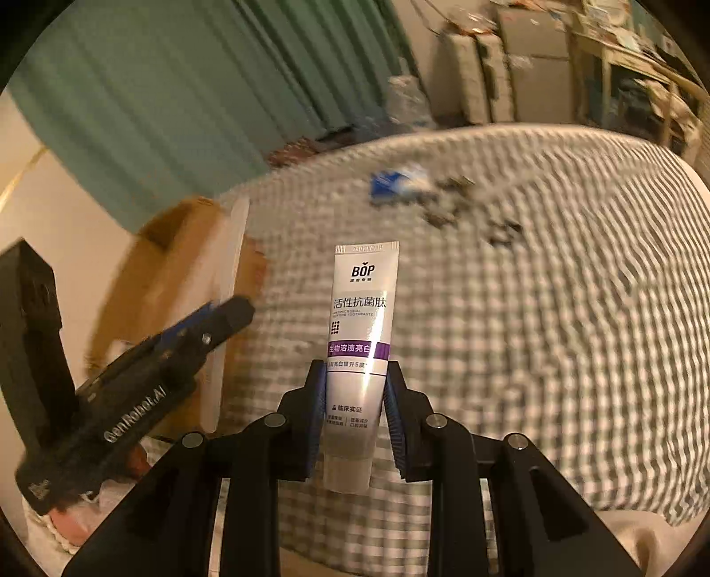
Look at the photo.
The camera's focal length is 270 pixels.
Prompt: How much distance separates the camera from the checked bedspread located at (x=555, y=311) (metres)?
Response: 0.211 m

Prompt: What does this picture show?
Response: A black gripper holds a white and purple tube upright over a checked cloth, with another gripper beside a cardboard box on the left and green curtains behind.

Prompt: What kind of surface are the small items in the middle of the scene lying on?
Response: A checked cloth

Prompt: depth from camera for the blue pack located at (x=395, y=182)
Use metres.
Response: 0.343 m

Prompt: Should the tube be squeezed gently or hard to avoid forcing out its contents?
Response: Gently

